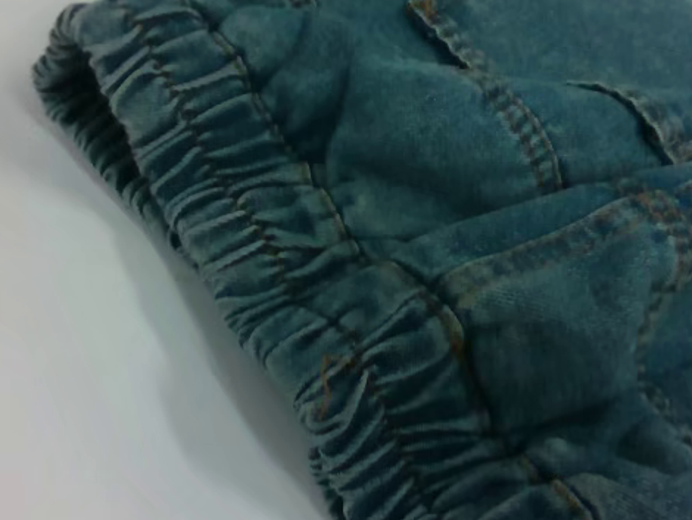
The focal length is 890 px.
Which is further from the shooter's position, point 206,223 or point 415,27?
point 415,27

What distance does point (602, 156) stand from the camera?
255mm

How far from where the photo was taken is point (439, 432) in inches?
8.05

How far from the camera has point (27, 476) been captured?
0.195 meters

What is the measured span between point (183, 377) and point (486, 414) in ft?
0.240

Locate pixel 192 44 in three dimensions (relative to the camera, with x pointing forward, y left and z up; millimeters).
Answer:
(237, 41, 57)

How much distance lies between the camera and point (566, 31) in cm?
31.5

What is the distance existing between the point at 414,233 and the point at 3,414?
0.358ft

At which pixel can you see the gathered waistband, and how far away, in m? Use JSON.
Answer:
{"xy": [280, 287], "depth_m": 0.219}

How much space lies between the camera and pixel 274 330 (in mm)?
215

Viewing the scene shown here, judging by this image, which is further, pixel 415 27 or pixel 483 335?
pixel 415 27

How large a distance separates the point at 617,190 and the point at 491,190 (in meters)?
0.035

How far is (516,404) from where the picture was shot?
209 millimetres

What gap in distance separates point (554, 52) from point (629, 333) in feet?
0.391

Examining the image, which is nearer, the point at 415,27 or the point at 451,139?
the point at 451,139

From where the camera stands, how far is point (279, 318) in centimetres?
21.6

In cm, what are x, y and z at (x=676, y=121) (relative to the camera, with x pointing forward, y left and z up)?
(27.3, -9.7, 4.1)

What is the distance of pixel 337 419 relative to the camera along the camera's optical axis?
205 mm
